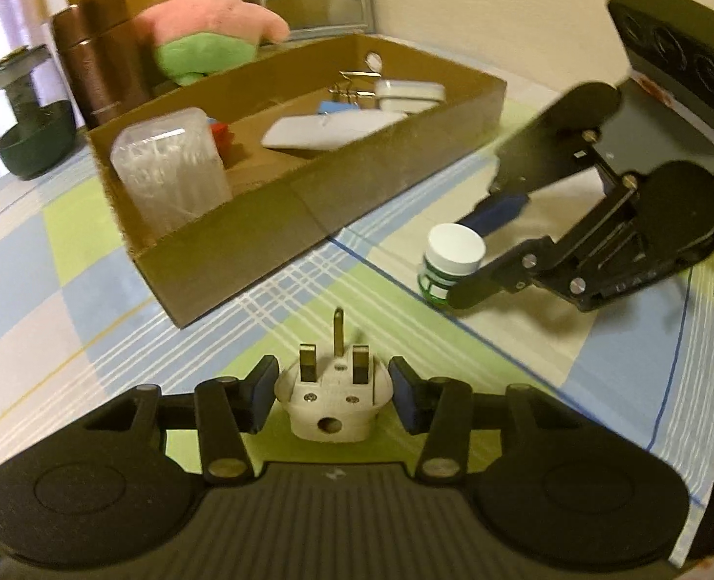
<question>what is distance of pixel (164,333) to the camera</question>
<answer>192 millimetres, roughly.</answer>
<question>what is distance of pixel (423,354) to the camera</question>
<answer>191 millimetres, roughly.</answer>
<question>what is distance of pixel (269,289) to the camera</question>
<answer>215 millimetres, roughly.</answer>
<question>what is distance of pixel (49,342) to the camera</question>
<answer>179 millimetres, roughly.</answer>
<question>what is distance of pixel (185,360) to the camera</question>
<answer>183 millimetres, roughly.</answer>
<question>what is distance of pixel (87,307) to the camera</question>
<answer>200 millimetres, roughly.</answer>
